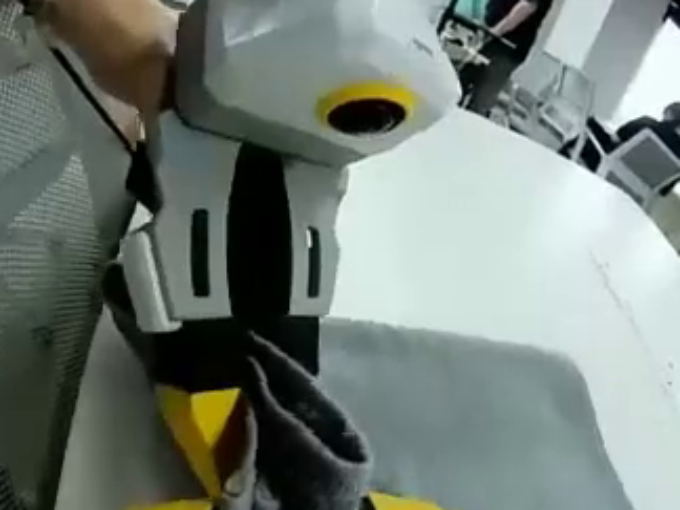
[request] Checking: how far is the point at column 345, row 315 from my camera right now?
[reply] ~28.6 cm
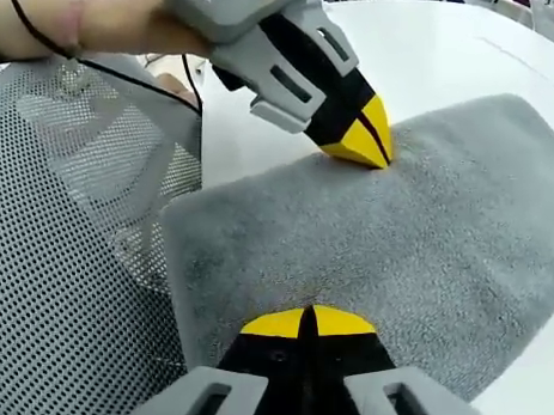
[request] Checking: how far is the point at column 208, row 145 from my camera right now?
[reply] ~23.4 cm
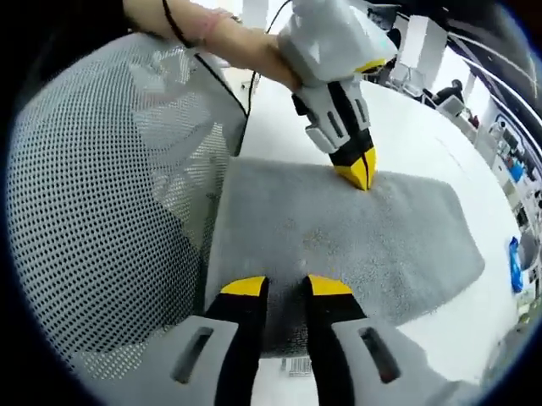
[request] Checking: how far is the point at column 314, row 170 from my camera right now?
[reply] ~17.6 cm
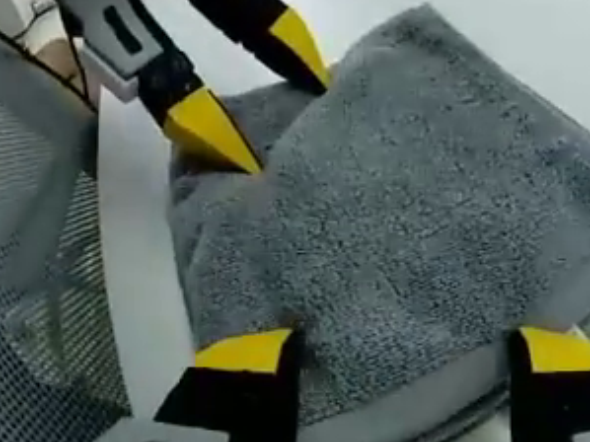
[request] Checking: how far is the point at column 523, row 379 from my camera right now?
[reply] ~8.3 cm
